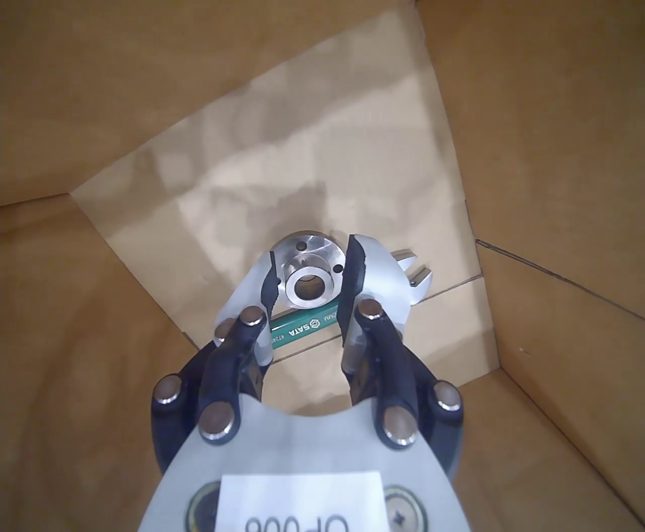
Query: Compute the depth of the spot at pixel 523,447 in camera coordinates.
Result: 15.8 cm
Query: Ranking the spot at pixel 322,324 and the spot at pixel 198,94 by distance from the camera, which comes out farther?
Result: the spot at pixel 322,324
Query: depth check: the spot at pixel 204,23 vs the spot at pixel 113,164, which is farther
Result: the spot at pixel 113,164
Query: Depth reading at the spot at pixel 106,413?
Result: 10.6 cm
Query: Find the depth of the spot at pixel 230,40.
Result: 8.3 cm
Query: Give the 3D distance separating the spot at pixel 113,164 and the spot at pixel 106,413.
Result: 12.9 cm
